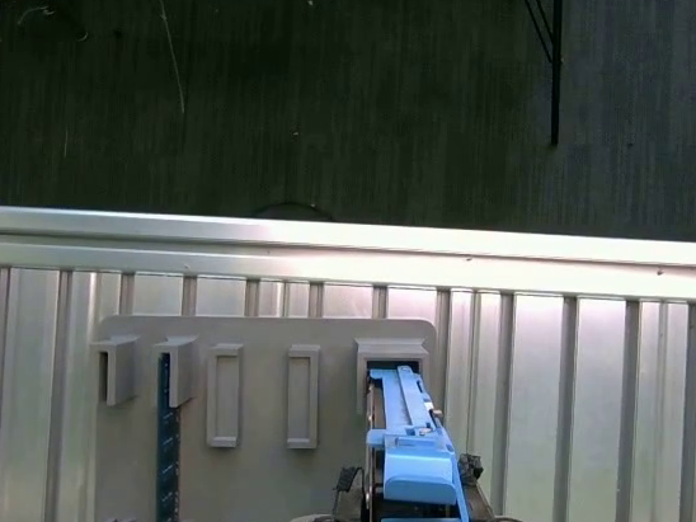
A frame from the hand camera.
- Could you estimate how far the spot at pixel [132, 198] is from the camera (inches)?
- 44.9 inches
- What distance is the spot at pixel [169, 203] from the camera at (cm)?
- 113.5 centimeters
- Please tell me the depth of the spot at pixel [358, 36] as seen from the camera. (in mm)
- 1142 millimeters
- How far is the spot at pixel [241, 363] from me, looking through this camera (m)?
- 0.302 meters
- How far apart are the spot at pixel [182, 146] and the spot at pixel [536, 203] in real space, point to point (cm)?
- 80.1 centimeters
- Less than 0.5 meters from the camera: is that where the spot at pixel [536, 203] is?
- Nope
